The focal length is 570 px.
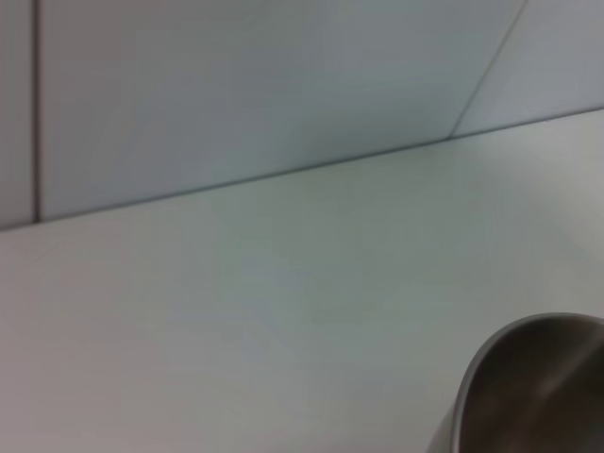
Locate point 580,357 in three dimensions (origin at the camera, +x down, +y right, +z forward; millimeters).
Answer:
(68, 150, 306)

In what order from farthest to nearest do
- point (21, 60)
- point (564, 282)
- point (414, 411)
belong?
1. point (564, 282)
2. point (414, 411)
3. point (21, 60)

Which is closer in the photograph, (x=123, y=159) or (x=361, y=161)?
(x=123, y=159)

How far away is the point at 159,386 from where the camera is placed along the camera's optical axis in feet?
0.985

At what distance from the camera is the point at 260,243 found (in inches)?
15.51

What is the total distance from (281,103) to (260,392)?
19.6 centimetres

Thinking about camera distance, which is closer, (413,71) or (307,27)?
(307,27)

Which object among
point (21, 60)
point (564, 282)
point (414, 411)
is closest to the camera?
point (21, 60)

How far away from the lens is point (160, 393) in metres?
0.298

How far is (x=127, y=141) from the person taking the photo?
0.350 m

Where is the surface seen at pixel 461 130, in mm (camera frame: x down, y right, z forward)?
(-98, 165, 574)

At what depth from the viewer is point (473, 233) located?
466 mm

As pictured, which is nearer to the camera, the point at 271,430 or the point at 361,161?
the point at 271,430

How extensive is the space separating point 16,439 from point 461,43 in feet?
1.364

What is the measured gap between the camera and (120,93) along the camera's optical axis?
325 mm

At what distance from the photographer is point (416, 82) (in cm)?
47.3

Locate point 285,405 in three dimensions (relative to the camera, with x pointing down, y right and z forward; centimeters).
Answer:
(9.6, -0.6, 31.2)

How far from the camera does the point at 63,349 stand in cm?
30.1

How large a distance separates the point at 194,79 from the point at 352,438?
0.734 feet

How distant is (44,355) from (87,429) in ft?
0.156

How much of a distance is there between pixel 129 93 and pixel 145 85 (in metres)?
0.010

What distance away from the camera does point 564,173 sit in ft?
1.906

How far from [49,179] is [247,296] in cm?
13.6
